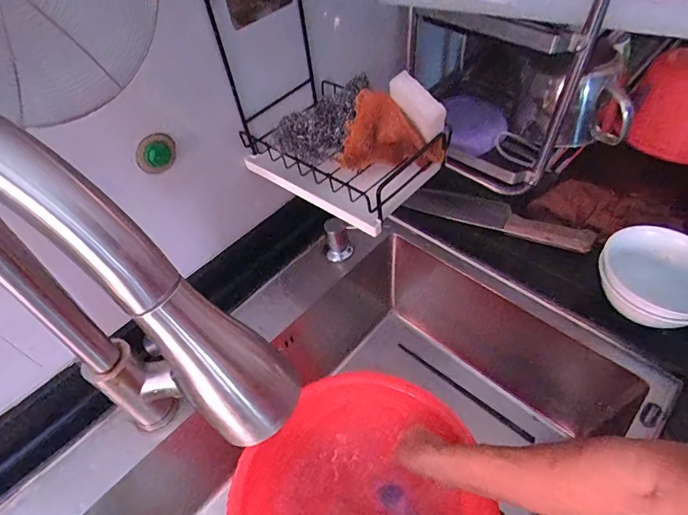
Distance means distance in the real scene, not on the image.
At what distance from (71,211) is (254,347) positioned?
10.7 cm

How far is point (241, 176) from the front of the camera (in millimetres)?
513

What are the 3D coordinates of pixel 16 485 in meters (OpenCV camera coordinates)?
(-0.340, 0.237, 0.455)

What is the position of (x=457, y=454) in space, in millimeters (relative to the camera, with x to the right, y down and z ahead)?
(122, 212, 470)

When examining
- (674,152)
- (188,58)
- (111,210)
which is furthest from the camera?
(674,152)

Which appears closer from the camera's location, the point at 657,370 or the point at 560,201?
the point at 657,370

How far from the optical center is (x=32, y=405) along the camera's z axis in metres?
0.453

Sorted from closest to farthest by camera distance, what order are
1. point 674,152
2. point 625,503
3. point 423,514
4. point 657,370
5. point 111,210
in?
point 111,210 → point 625,503 → point 657,370 → point 423,514 → point 674,152

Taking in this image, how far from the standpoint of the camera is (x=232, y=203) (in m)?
0.527

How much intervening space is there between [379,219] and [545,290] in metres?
0.266

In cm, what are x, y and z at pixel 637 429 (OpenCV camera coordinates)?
(29.9, 17.5, 44.5)

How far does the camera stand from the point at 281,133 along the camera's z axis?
44.4 cm

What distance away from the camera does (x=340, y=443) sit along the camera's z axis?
1.913ft

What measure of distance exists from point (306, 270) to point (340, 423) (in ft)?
0.694

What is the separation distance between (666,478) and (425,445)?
0.771 ft

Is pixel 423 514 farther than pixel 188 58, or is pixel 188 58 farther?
pixel 423 514

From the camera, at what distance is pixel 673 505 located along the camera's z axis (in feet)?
1.008

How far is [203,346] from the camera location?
0.210 m

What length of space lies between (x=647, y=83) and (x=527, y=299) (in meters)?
0.454

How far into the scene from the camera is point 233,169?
506mm

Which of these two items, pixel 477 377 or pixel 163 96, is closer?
pixel 163 96

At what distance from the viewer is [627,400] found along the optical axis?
1.658 ft

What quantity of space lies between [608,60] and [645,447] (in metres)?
0.448
